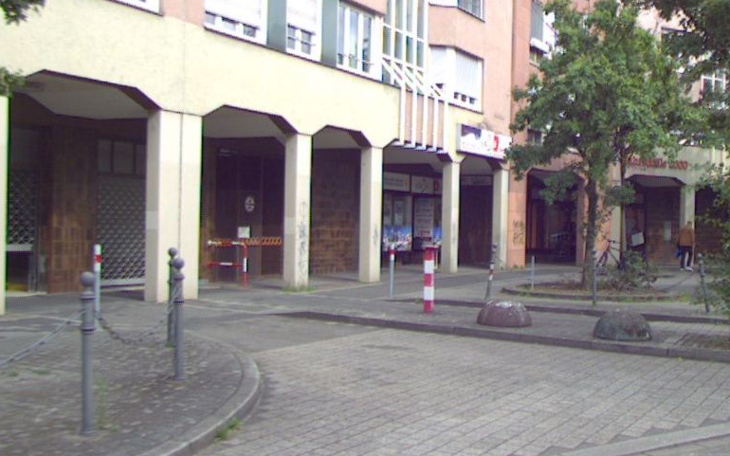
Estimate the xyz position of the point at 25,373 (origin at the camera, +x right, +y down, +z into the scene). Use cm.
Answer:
(-306, 126, 875)

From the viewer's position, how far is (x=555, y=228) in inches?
1704

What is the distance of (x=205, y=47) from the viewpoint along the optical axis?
16884mm

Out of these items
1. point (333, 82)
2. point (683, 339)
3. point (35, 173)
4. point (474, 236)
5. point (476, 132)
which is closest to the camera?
point (683, 339)

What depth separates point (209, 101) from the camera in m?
17.1

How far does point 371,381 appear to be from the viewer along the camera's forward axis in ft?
29.8

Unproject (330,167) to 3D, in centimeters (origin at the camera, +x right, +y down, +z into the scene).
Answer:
(-90, -157, 2527)

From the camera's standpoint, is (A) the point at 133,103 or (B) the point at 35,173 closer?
(A) the point at 133,103

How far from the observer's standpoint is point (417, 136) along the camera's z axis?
948 inches

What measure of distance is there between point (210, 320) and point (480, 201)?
2155 centimetres

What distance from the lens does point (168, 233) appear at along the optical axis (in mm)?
16239

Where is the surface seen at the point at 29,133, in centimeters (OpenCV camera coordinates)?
(-594, -162, 1722)

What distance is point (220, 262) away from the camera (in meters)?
21.0

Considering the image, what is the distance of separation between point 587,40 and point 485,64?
7696mm

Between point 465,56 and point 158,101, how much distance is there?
13.1 m

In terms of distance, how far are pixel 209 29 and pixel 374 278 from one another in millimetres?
7589

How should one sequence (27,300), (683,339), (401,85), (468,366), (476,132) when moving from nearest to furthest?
(468,366) < (683,339) < (27,300) < (401,85) < (476,132)

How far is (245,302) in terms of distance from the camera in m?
16.3

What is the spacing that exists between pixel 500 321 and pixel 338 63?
9.76 m

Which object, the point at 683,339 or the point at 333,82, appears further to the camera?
the point at 333,82

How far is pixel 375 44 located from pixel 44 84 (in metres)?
9.05

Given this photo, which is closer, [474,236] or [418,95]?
[418,95]

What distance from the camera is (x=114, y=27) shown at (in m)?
15.1
